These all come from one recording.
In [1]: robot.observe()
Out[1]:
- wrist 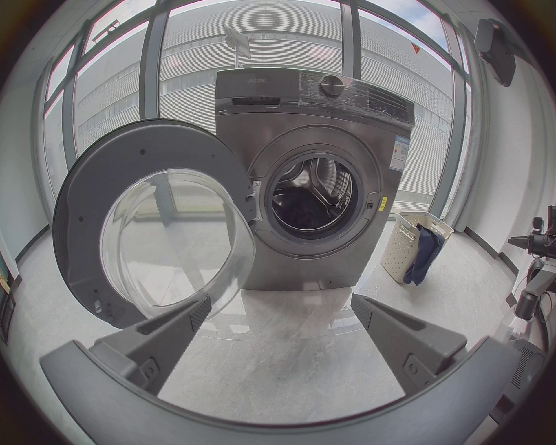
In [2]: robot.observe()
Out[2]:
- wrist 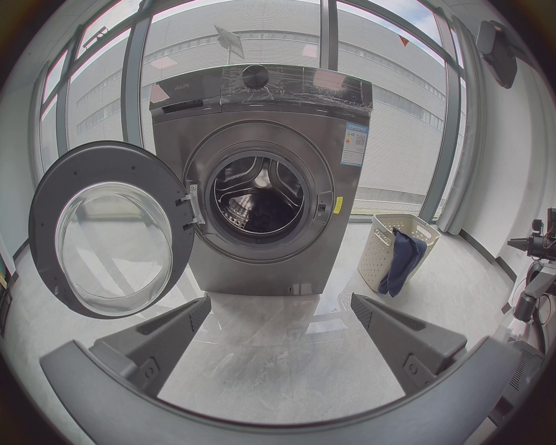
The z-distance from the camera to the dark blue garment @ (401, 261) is 19.0 in.
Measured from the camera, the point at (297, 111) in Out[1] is 12.5 in away.
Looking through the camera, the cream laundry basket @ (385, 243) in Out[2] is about 23.0 in away.
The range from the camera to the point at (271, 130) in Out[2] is 12.9 in.
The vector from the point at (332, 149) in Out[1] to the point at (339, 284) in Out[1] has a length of 23.8 in.
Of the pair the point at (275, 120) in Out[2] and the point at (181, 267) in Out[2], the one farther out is the point at (181, 267) in Out[2].
